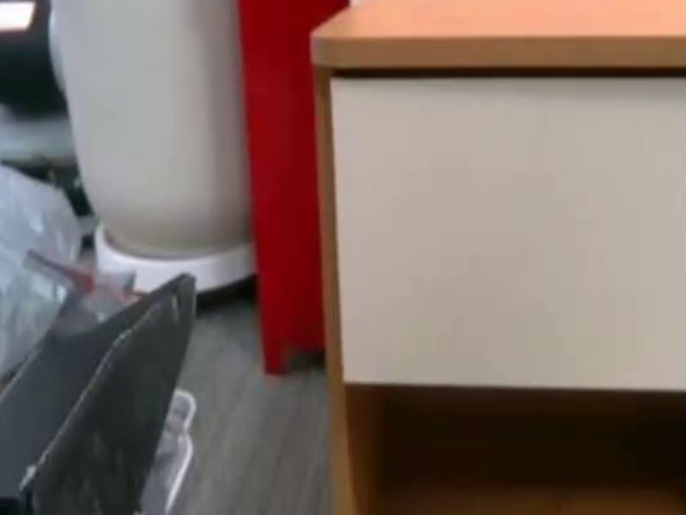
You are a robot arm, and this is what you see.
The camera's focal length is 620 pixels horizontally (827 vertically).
farther from viewpoint the spot at (610, 140) vs the spot at (123, 254): the spot at (123, 254)
d(the spot at (17, 31), the spot at (172, 450)): 0.803 meters
the spot at (188, 468) camera depth: 0.820 meters
